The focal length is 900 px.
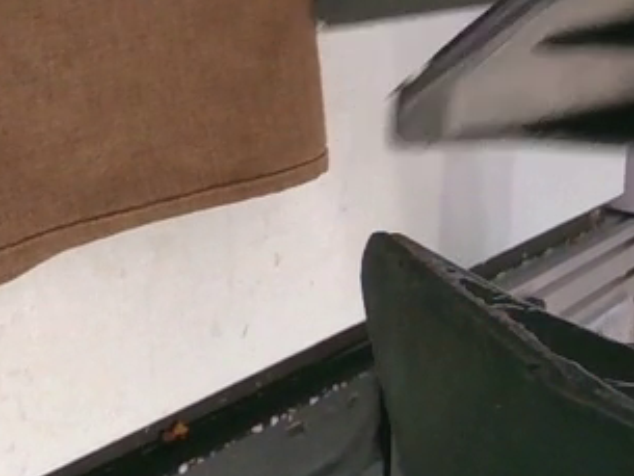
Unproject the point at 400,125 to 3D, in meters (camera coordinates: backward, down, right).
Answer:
(-0.203, -0.025, 0.017)

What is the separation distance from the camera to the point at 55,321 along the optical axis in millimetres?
357

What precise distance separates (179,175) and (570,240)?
1.542 ft

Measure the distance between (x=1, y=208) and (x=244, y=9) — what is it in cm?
15.3

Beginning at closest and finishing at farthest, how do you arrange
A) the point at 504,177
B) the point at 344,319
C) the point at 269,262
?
the point at 269,262
the point at 344,319
the point at 504,177

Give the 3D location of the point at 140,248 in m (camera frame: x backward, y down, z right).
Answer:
(-0.389, 0.005, -0.078)

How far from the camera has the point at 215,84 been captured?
0.39m

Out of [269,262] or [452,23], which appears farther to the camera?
[452,23]

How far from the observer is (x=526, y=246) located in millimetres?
712

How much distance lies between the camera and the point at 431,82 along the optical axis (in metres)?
0.20

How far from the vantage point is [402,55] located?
523 mm

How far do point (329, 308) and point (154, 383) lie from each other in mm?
132

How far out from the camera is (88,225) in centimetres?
35.0

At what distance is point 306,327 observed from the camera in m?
0.50

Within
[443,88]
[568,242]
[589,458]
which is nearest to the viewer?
[589,458]

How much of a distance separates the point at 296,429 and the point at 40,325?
0.20m

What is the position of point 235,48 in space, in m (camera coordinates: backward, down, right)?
(-0.404, -0.086, -0.037)

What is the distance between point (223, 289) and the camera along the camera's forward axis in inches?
17.28

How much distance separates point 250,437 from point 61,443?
4.92 inches

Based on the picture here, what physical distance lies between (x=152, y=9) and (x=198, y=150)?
0.07m

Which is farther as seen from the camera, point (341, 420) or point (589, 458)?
point (341, 420)

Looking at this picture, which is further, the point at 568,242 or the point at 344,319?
the point at 568,242

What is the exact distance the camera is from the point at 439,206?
23.25 inches
